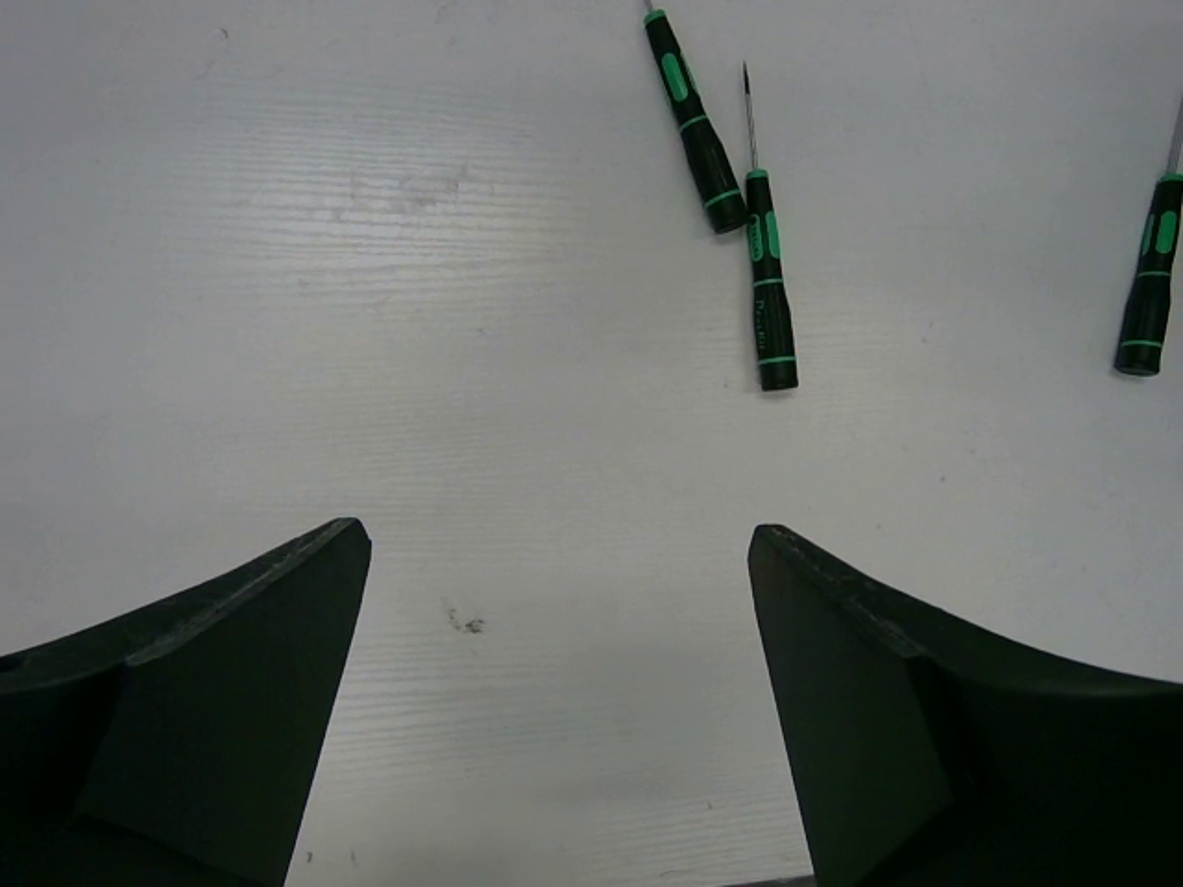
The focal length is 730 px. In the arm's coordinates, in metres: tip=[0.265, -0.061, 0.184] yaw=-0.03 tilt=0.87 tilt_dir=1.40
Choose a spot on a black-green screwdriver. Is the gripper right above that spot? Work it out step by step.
Black-green screwdriver: at (773, 322)
Where the gripper would land: (508, 483)
Gap right in the picture ≈ 0.114 m
Gap up in the picture ≈ 0.071 m
Picture right, in the arm's axes = (cos(yaw), sin(yaw)) = (cos(-0.03), sin(-0.03)) = (1.000, -0.030)
Picture up, in the arm's axes = (-sin(yaw), cos(yaw)) = (0.030, 1.000)
Move = gap right · picture right + gap up · picture up = 0.114 · (1.000, -0.030) + 0.071 · (0.030, 1.000) = (0.116, 0.068) m
Goal = tip + move = (0.265, -0.061) + (0.116, 0.068) = (0.381, 0.007) m
Length of the move = √(0.116² + 0.068²) = 0.134 m
Lined up (within 0.02 m)? 0.134 ≥ 0.02, so no
